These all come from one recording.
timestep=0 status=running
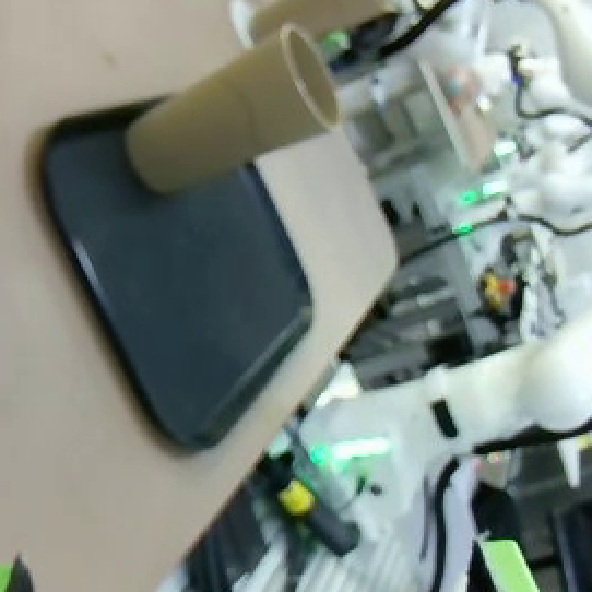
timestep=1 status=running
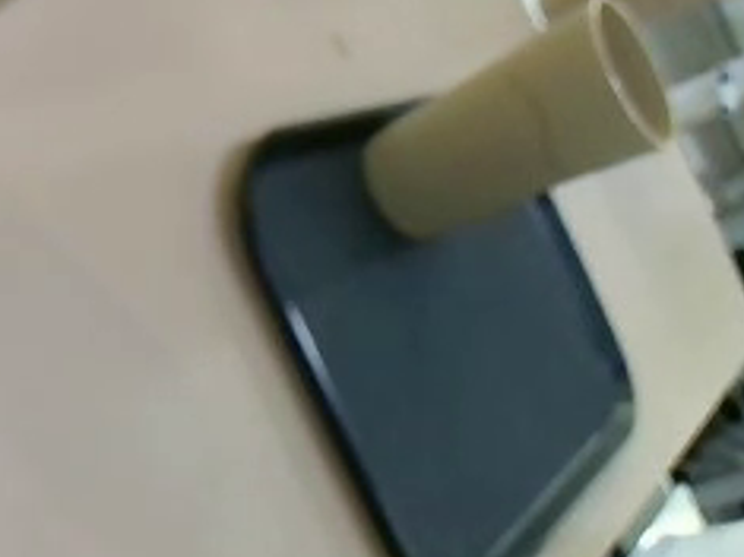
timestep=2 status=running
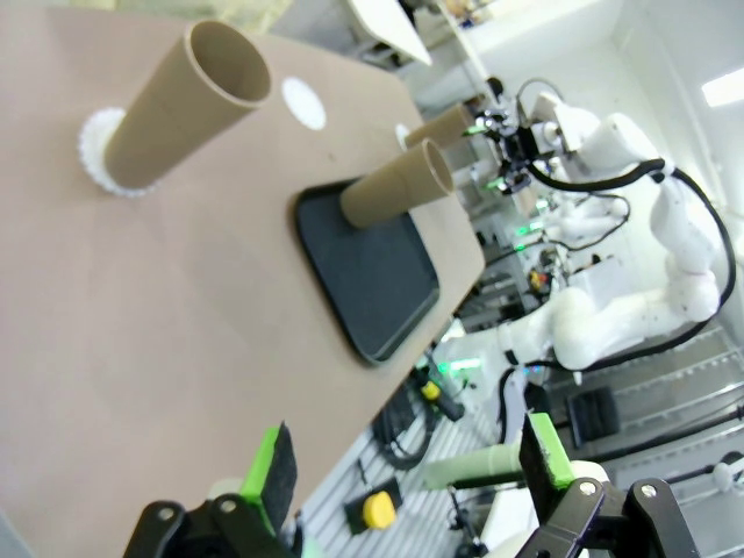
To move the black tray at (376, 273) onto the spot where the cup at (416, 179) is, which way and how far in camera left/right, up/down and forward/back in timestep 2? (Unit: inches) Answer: 2.1 right / 4.9 up / 4.2 back
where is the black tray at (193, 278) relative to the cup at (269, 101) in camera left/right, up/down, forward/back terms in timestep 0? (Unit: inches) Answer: 2.1 left / 4.9 down / 4.1 forward
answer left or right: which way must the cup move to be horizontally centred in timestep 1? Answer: left
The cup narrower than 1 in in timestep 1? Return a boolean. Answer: false
